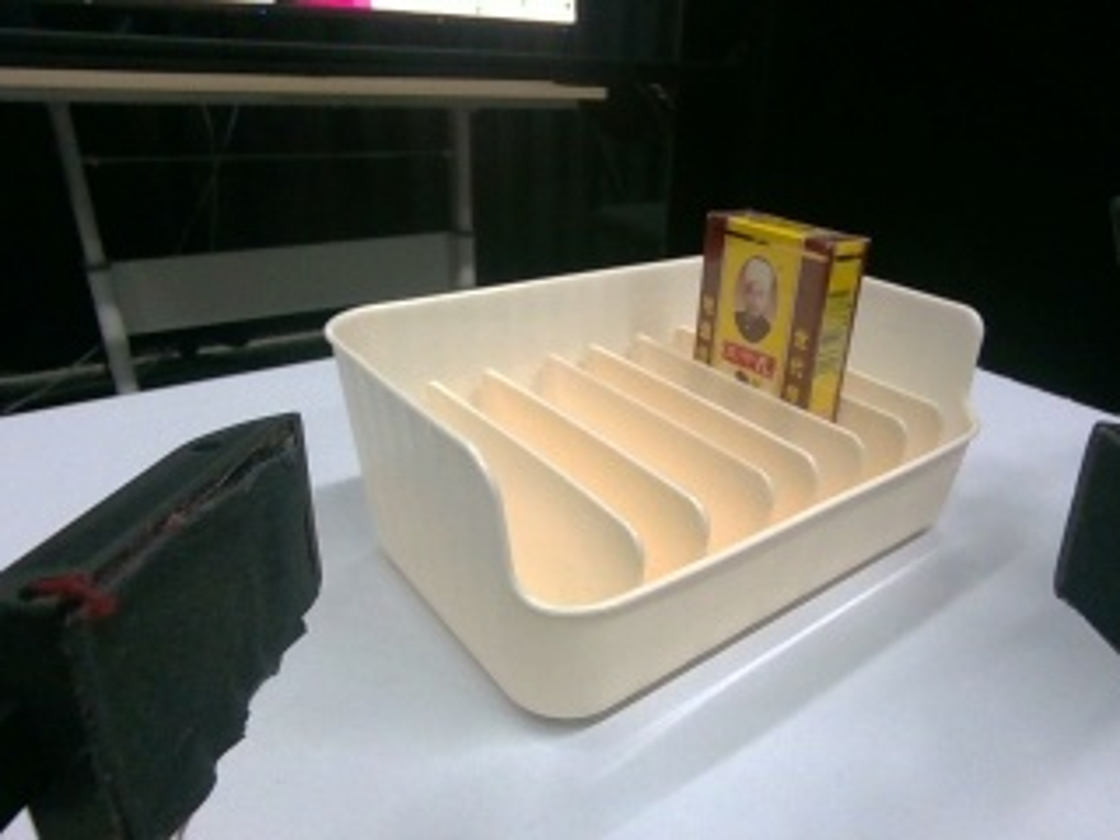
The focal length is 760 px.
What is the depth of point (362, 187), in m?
1.90
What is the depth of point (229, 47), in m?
0.95
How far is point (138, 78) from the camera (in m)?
0.93
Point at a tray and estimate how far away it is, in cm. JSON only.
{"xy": [624, 572], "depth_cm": 21.0}
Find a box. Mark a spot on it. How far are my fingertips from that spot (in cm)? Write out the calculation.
Where the fingertips would meet: pixel (680, 471), depth ≈ 11.4 cm
Box: pixel (782, 267), depth ≈ 27.6 cm
Ahead = object depth − fingertip depth = 27.6 − 11.4 = 16.2 cm
Right of the fingertips ≈ 5.1 cm
Down from the fingertips ≈ -6.3 cm
Straight-line distance = √(ahead² + right² + down²) = √(16.2² + 5.1² + (-6.3)²) = 18.1 cm
